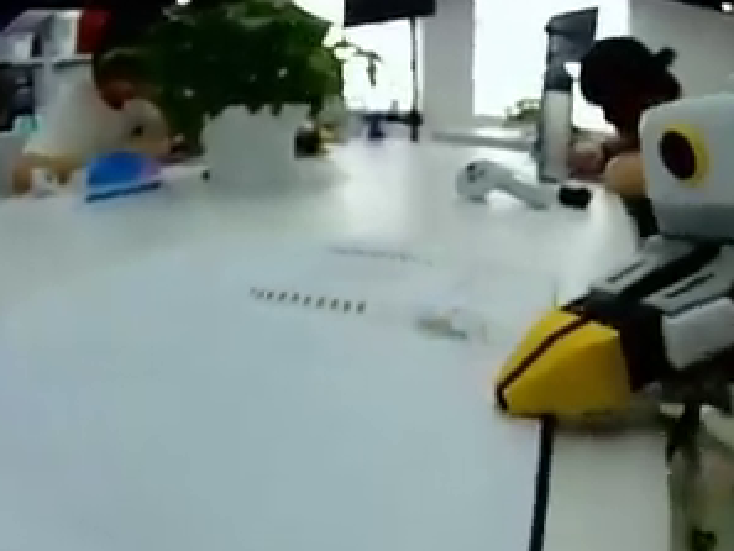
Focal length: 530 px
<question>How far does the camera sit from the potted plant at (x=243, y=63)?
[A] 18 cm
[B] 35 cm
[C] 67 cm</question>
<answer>[C]</answer>
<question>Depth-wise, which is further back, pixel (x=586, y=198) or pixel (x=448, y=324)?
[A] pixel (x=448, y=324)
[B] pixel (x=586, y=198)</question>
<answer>[B]</answer>
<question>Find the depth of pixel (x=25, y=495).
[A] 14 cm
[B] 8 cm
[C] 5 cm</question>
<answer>[A]</answer>
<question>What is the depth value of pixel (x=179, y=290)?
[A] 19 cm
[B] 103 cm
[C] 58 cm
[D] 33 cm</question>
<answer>[D]</answer>
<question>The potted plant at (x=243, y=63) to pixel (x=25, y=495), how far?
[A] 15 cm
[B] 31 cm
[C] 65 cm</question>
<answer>[C]</answer>
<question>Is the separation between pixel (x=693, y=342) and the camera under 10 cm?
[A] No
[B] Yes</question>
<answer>[A]</answer>
